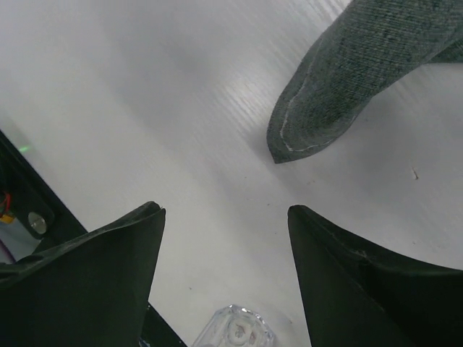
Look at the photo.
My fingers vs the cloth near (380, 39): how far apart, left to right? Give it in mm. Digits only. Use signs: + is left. -61
